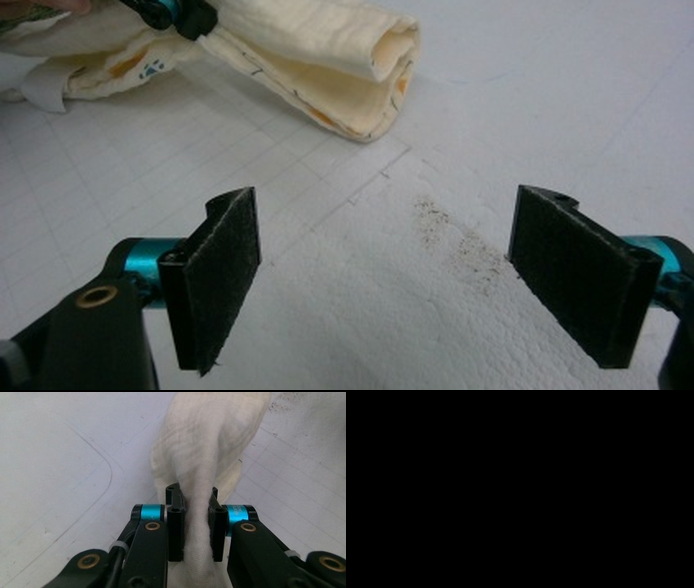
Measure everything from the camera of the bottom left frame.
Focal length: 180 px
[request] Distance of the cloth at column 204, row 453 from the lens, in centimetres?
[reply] 9.2 centimetres
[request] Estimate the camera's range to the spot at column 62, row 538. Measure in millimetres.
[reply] 141 millimetres
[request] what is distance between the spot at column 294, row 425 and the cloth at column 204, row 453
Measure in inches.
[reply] 6.2 inches
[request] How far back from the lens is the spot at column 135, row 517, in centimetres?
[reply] 8.3 centimetres
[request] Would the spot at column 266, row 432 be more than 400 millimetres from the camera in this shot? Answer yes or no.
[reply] no
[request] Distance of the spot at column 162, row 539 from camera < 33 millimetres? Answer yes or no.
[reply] no
